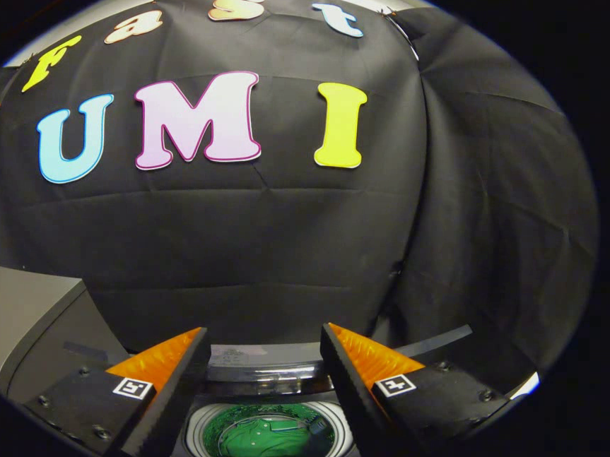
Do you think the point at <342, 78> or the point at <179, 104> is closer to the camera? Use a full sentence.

Depth-wise, of the point at <342, 78> and the point at <179, 104>, the nearer is the point at <179, 104>.

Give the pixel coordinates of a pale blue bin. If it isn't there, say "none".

none

